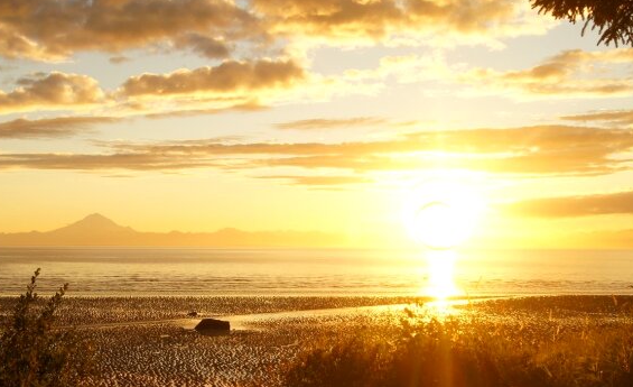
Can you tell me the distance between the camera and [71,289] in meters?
68.2

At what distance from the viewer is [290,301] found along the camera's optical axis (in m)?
57.0

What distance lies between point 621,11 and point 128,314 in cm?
3779

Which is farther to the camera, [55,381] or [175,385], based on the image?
[175,385]

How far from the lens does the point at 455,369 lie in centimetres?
928

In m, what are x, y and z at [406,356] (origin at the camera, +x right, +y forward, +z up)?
(1.15, 9.72, -2.08)

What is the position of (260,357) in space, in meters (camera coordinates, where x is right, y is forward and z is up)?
(-2.03, 27.44, -5.93)

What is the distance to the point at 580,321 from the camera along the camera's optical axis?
40.1m

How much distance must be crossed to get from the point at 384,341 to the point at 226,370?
14651 millimetres

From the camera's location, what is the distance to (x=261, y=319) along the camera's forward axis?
43.0 metres

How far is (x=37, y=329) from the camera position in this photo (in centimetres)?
979

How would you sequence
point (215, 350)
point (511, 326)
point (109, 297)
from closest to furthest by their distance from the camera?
point (215, 350)
point (511, 326)
point (109, 297)

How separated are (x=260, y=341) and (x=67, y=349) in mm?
22425

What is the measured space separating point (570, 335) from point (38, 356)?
302 inches

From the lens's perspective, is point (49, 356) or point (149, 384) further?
point (149, 384)

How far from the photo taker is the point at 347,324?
38565 mm

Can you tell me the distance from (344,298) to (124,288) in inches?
867

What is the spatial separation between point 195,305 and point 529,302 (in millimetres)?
23342

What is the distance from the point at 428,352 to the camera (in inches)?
379

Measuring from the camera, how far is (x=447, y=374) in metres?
9.27

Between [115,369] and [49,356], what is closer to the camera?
[49,356]

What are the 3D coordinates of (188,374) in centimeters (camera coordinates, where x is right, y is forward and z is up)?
(-400, 2367, -565)

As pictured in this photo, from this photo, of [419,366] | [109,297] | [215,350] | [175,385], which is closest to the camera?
[419,366]
